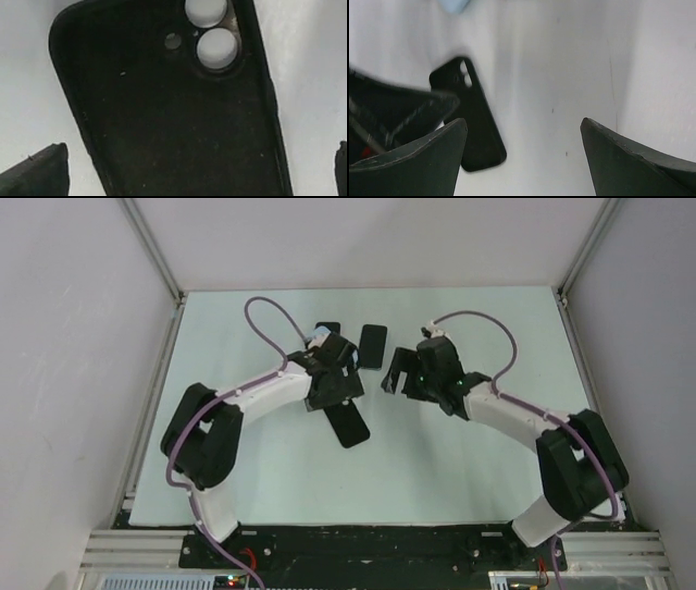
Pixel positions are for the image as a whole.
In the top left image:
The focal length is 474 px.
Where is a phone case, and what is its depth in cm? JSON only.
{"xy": [181, 134], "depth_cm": 19.5}
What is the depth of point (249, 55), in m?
0.188
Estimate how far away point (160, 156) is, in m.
0.197
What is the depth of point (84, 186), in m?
0.198
